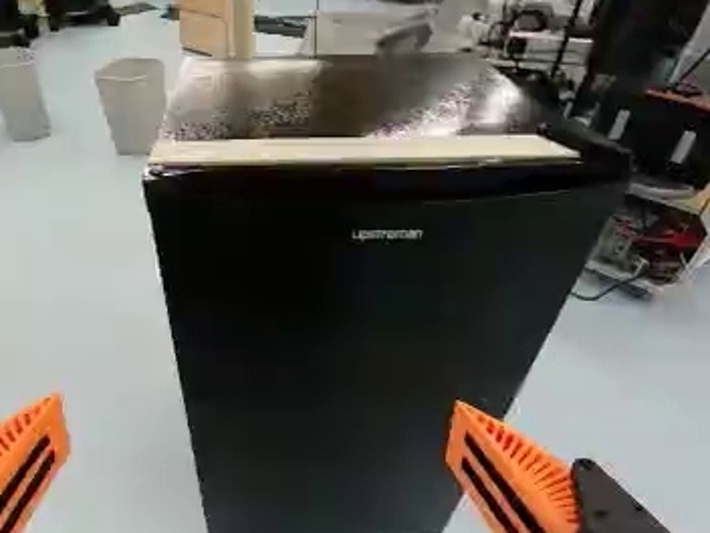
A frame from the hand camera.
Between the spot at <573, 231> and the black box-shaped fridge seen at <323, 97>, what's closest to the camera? The spot at <573, 231> is in front.
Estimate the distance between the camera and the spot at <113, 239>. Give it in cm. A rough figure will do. The spot at <113, 239> sits about 172 centimeters away.
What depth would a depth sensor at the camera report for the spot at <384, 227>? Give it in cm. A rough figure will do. It's roughly 50 centimeters from the lens.
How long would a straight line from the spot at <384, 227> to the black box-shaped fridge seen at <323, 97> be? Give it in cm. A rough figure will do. That's roughly 24 centimeters.
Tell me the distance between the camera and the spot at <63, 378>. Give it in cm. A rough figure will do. That's 117 centimeters.
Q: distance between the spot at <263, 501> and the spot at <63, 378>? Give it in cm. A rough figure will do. 74 centimeters
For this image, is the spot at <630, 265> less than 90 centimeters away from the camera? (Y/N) N
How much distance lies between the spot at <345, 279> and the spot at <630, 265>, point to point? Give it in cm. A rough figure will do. About 145 centimeters.
